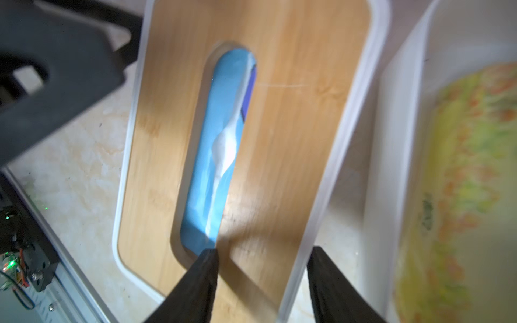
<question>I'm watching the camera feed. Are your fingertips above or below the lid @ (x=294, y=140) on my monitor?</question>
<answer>below</answer>
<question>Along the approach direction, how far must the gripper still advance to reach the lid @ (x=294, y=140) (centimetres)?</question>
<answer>about 1.3 centimetres</answer>
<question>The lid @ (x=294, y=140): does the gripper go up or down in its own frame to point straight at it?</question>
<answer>up</answer>
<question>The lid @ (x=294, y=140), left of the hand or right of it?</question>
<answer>right</answer>
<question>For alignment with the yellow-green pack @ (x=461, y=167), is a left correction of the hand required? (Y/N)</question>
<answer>N</answer>
